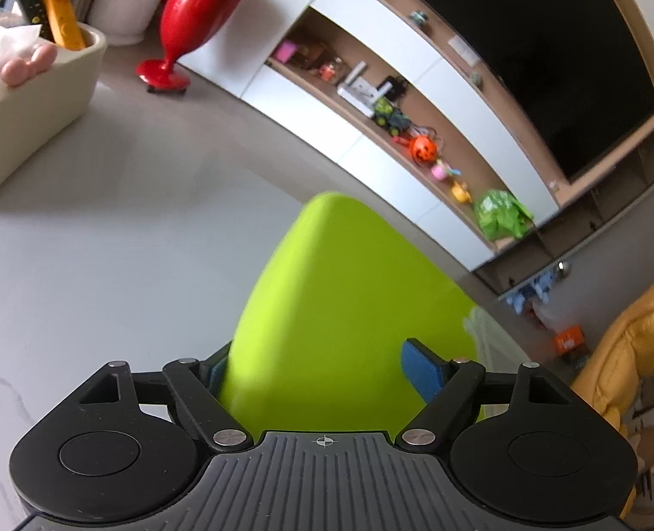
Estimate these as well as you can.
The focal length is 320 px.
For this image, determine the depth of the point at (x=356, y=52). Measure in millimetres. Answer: It's about 1383 millimetres away.
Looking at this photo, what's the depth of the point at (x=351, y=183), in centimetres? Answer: About 157.0 centimetres from the camera.
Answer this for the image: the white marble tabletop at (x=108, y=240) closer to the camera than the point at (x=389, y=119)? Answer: yes
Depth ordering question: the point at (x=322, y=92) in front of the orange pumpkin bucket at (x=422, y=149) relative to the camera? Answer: yes
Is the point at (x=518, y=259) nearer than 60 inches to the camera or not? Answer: no
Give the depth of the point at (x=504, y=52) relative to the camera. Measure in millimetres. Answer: It's roughly 1106 millimetres from the lens.
